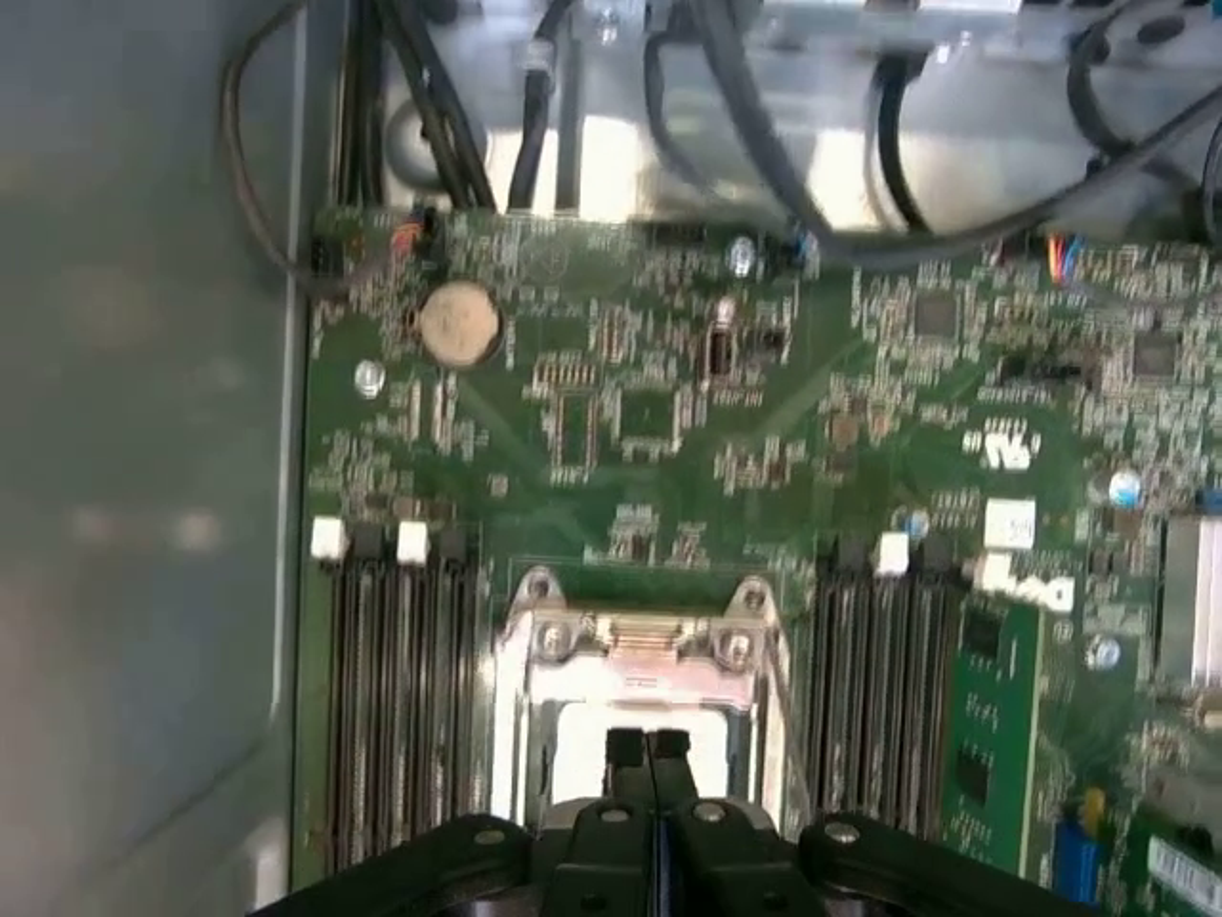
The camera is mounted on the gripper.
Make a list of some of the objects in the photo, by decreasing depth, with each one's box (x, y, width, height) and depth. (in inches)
- black cable: [508, 0, 65, 210], 8.2 in
- black cable: [642, 31, 74, 164], 8.2 in
- black cable: [355, 0, 31, 206], 8.2 in
- black cable: [374, 0, 101, 208], 8.0 in
- black cable: [378, 0, 118, 210], 7.9 in
- black cable: [873, 53, 57, 180], 7.9 in
- green motherboard: [294, 210, 928, 705], 7.7 in
- black memory slot: [325, 565, 23, 310], 7.7 in
- black memory slot: [447, 562, 27, 256], 7.7 in
- black memory slot: [367, 564, 30, 290], 7.7 in
- black memory slot: [844, 575, 30, 237], 7.7 in
- black memory slot: [825, 579, 32, 233], 7.7 in
- black memory slot: [806, 581, 30, 229], 7.7 in
- black memory slot: [899, 577, 31, 256], 7.6 in
- black memory slot: [861, 579, 44, 241], 7.6 in
- black memory slot: [920, 575, 37, 264], 7.6 in
- black cable: [1201, 120, 21, 130], 7.4 in
- black cable: [1065, 0, 130, 195], 7.2 in
- black cable: [689, 0, 533, 271], 5.1 in

